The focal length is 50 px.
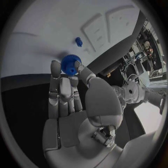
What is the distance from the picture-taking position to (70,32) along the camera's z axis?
0.244 feet

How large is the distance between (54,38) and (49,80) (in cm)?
19.4

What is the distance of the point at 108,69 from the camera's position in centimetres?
113.5

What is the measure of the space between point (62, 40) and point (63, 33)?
0.045ft

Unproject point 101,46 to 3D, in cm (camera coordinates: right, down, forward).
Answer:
(7.2, -11.3, 14.9)

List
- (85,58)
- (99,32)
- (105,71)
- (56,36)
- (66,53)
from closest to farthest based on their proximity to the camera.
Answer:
(56,36) < (99,32) < (66,53) < (85,58) < (105,71)

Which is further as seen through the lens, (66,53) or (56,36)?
(66,53)

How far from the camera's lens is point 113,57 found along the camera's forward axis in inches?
12.95

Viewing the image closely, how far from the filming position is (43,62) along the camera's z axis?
0.10 meters

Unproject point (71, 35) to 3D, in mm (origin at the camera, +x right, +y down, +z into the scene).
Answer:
(-25, -86, 81)

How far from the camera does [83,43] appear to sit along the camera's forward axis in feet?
0.38

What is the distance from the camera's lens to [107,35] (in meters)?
0.11

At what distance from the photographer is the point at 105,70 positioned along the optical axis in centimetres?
116.2

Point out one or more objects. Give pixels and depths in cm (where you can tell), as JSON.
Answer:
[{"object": "board", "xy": [42, 24]}, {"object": "small blue peg", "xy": [79, 42], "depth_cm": 9.3}, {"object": "gear", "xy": [71, 64]}]

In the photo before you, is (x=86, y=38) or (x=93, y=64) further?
(x=93, y=64)

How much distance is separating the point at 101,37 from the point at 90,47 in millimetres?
44

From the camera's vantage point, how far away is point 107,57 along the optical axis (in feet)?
0.91

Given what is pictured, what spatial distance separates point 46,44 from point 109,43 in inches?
8.60
